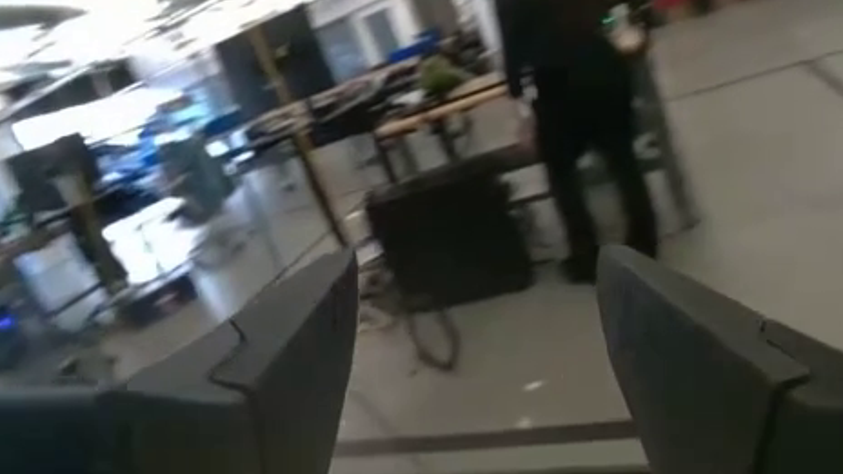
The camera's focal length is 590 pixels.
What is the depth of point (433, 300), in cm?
270.4
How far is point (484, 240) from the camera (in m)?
2.60
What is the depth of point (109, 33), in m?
4.88
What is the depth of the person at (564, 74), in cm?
196.5
